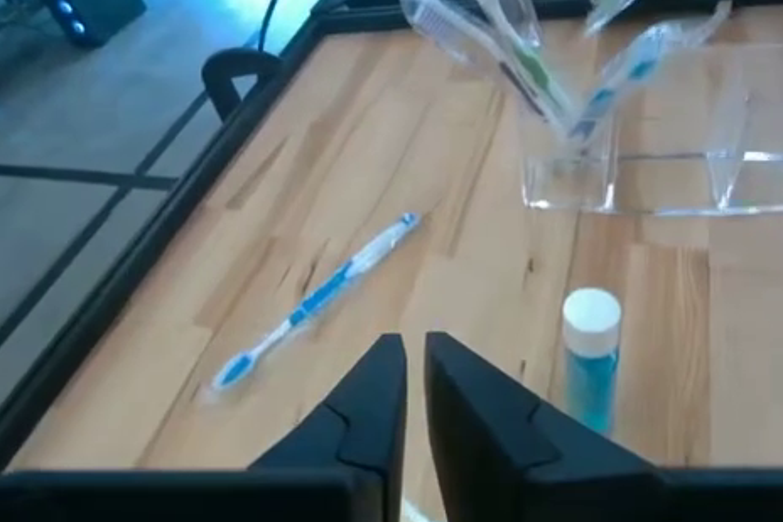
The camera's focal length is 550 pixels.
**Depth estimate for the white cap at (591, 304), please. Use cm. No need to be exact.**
Around 23 cm.

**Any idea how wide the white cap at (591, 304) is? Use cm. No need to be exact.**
Just about 2 cm.

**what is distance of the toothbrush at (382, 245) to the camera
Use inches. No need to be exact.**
Its depth is about 15 in.

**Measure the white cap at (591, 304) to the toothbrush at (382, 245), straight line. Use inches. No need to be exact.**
The distance is about 7 in.

